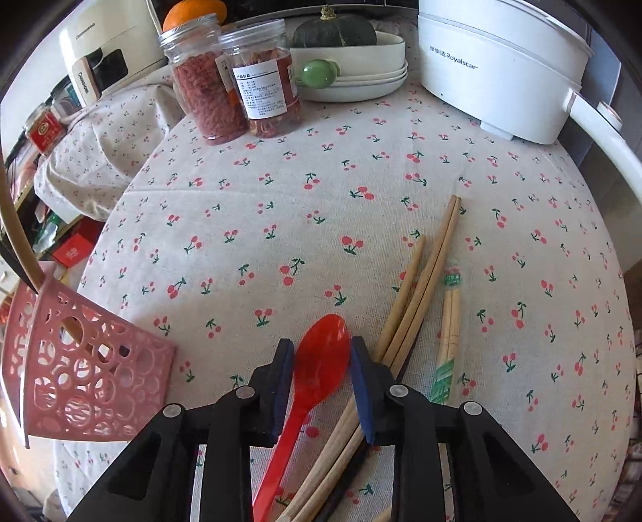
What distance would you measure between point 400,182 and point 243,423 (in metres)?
0.179

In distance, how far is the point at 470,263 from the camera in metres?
0.138

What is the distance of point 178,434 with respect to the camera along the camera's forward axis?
54 mm

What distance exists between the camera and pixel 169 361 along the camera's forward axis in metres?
0.128

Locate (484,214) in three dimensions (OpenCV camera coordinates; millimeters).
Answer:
(122, -51, 152)

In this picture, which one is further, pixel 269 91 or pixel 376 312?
pixel 269 91

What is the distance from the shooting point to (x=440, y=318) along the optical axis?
128mm

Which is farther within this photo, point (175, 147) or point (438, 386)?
point (175, 147)

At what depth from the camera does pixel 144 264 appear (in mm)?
167

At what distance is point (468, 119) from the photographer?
0.206 metres

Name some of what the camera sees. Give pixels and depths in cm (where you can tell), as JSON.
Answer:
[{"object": "white electric pot", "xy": [498, 68]}, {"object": "red spoon", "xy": [316, 369], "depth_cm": 11.3}, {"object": "squash", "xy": [336, 33]}]

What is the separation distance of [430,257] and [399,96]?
0.232 m

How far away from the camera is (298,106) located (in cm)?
19.9

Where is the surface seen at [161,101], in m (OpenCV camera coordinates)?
(-0.288, -0.324, 0.280)

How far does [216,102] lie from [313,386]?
0.251 metres

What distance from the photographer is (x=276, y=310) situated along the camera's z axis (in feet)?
0.460

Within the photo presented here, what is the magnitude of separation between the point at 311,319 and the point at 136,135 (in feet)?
1.669
